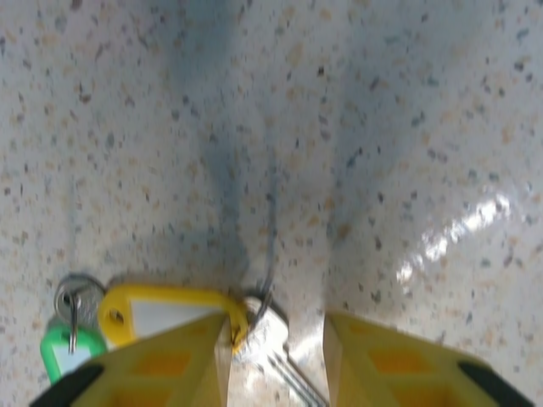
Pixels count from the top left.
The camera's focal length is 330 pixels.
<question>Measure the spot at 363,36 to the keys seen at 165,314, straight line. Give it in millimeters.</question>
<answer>About 98 millimetres</answer>
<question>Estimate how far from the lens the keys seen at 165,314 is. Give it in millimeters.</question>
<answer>About 106 millimetres</answer>
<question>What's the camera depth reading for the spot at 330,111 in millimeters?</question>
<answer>About 84 millimetres</answer>
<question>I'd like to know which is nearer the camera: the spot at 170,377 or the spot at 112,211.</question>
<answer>The spot at 170,377</answer>
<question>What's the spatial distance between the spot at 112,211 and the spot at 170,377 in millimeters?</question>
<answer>About 56 millimetres</answer>
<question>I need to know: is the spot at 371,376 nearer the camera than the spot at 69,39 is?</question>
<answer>Yes</answer>
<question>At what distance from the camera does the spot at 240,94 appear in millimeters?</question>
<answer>About 85 millimetres</answer>
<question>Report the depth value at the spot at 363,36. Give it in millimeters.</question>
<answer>About 78 millimetres</answer>
